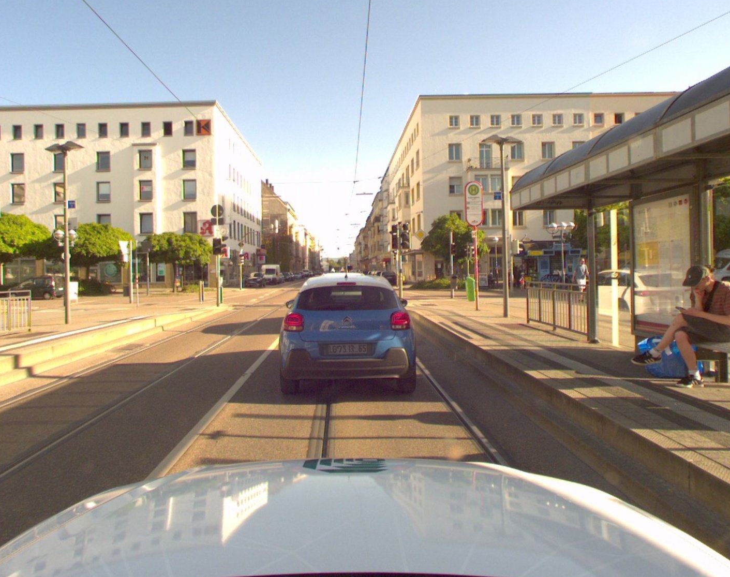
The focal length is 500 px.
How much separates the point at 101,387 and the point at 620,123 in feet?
23.7

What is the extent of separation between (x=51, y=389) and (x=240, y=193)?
5530 centimetres

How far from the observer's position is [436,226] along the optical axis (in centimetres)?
4073

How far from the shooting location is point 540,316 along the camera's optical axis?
428 inches

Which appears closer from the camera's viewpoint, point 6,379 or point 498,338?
point 6,379

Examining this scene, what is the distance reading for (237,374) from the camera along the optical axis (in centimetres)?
733

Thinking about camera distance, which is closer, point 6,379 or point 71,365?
point 6,379

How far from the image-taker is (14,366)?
7.42 m

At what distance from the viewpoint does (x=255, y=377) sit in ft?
24.1

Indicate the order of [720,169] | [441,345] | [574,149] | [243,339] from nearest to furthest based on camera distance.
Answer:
[720,169] → [574,149] → [441,345] → [243,339]

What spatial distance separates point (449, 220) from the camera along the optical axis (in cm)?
4073

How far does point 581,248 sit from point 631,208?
3352cm

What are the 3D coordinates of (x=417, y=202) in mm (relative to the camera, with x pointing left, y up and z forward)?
(-5236, 8741, 51653)

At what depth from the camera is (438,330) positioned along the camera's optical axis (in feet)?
36.2

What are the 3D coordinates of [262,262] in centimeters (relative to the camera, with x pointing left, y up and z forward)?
(1483, 366, 7051)

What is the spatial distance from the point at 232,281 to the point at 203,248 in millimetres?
14808

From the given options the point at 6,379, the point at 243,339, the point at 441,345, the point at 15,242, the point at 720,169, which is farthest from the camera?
the point at 15,242

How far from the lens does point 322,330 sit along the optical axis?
595 cm

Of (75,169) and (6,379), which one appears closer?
(6,379)

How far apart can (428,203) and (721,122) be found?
4516cm

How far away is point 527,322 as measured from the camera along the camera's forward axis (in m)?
11.6

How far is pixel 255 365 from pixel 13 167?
51819 millimetres

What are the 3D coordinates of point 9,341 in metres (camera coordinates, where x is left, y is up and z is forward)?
(6.87, -1.00, 9.33)
